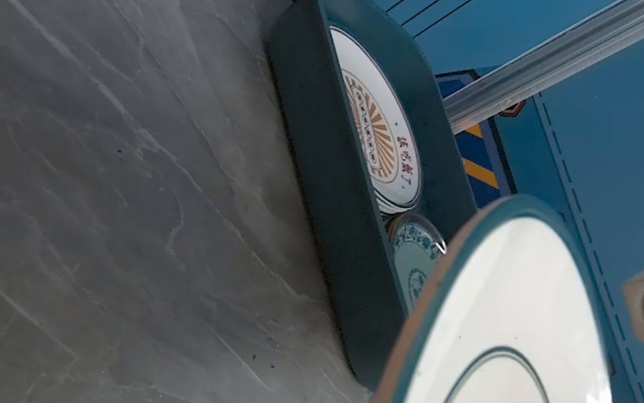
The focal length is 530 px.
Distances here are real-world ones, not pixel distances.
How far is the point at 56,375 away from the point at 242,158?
0.669 feet

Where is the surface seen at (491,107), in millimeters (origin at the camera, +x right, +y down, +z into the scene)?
(267, -134, 836)

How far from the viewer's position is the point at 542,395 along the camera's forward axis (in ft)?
0.486

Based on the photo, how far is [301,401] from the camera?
1.174 feet

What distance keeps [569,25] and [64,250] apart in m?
0.722

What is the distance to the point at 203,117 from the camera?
390 mm

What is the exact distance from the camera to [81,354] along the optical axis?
0.255m

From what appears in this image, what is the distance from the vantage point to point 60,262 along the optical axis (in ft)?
0.871

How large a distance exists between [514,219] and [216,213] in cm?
26.7

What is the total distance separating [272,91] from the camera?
477 millimetres

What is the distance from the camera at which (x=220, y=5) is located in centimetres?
46.0

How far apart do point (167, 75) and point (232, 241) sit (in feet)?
0.366

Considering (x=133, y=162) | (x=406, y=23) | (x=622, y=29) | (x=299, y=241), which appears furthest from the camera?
(x=622, y=29)

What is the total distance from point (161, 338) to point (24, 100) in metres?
0.130

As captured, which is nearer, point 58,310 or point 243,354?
point 58,310

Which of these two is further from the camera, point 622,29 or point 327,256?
point 622,29

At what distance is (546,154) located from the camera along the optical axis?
2.597 feet

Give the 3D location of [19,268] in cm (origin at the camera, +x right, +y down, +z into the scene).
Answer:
(-13.5, 3.0, 25.0)

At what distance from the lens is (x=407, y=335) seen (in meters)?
0.086

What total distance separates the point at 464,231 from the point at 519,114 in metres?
0.784

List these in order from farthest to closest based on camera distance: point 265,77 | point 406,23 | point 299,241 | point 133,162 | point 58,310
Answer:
point 406,23, point 265,77, point 299,241, point 133,162, point 58,310

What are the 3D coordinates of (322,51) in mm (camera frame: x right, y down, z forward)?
(2, -106, 432)
